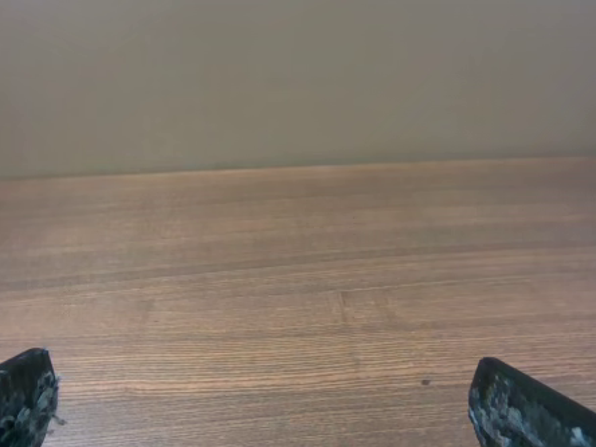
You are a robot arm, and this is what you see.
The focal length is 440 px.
Is pixel 334,365 or the plain wall at 269,73 the nearer one?
pixel 334,365
Give me the direct distance from pixel 189,255 to pixel 93,283.
9.4 cm
What's the depth of pixel 295,172 in this frame?
61.1 cm
